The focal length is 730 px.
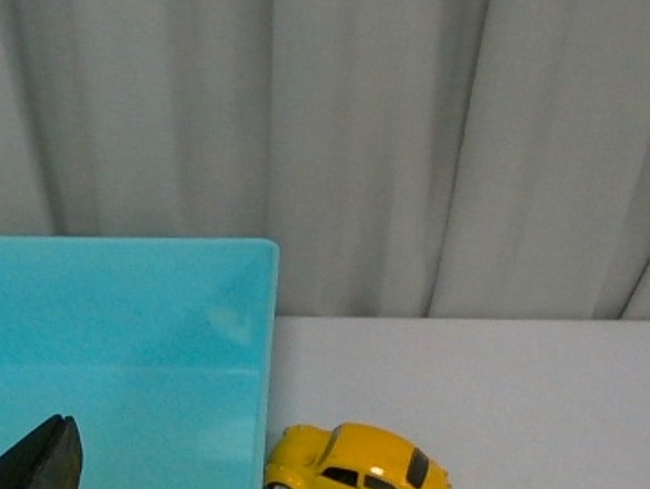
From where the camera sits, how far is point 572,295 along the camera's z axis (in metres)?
0.57

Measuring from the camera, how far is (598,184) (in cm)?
50.9

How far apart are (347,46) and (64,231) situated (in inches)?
9.54

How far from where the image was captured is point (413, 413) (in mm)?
481

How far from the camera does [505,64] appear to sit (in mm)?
458

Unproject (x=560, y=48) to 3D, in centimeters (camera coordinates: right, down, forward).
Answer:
(14.4, -12.0, 45.3)

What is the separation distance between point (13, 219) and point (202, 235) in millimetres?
132

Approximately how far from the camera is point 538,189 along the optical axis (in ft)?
1.68

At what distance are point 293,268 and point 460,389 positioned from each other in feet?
0.49

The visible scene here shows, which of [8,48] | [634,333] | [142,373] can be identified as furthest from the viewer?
[634,333]

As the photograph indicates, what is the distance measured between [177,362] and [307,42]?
0.23 metres

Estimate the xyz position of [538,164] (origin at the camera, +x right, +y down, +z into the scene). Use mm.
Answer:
(144, -54, 499)

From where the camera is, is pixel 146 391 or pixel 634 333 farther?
pixel 634 333

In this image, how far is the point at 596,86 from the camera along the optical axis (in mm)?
468

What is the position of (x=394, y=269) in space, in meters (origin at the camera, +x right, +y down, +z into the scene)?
(0.052, 0.020, 0.551)

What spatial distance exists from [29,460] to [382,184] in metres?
0.44

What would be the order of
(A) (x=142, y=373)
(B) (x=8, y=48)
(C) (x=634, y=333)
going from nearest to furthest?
(B) (x=8, y=48), (A) (x=142, y=373), (C) (x=634, y=333)

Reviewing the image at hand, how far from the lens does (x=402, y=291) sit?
1.847ft

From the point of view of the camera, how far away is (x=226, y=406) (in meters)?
0.47

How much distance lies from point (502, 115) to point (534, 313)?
0.588 feet

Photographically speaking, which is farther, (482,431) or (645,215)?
(645,215)

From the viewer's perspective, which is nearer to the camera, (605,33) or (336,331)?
(605,33)

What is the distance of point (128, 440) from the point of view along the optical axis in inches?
17.43
